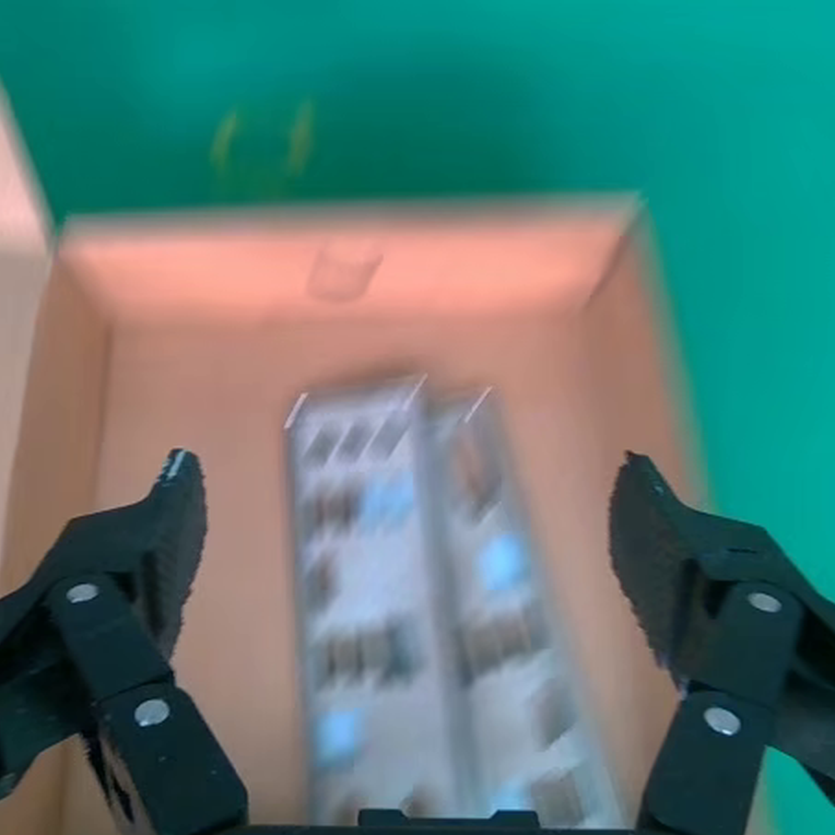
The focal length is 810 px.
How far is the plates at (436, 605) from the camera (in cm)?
24.6
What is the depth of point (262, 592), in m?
0.248
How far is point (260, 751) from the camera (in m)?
0.232
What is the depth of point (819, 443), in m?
0.273
